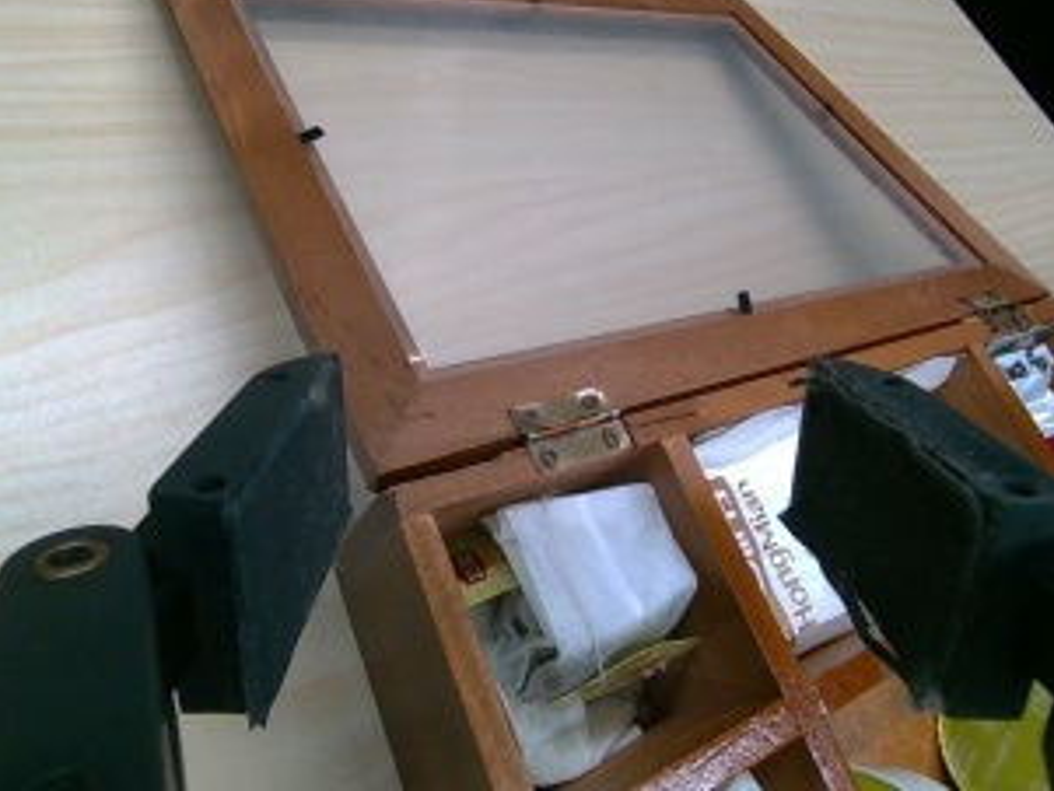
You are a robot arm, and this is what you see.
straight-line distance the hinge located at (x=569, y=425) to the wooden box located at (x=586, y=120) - 173 mm
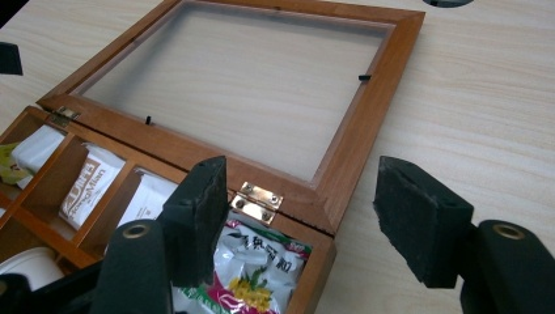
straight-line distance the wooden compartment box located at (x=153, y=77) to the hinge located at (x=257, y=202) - 205 mm
